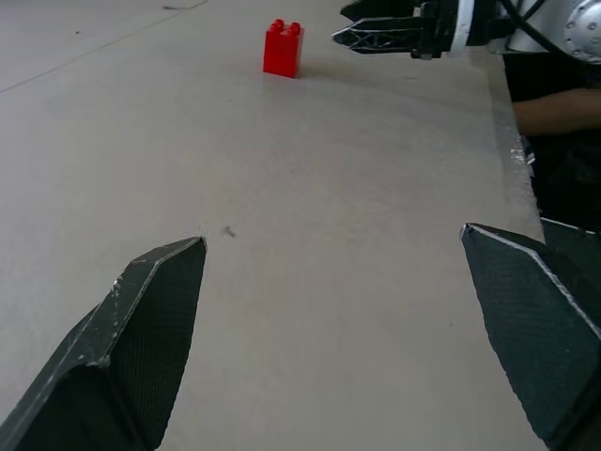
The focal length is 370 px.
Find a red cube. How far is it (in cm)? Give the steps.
Position in the image: (282, 47)
Opposite edges: (277, 75), (286, 24)
Span in the image = √((286 − 277)² + (75 − 24)²) = 52 px
Real span ≈ 4.8 cm
Depth = focal length × real span ÷ span in the image = 370 × 4.8 ÷ 52 = 34.2 cm
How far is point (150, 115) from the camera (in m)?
0.281
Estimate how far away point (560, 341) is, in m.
0.064
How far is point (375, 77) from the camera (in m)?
0.370
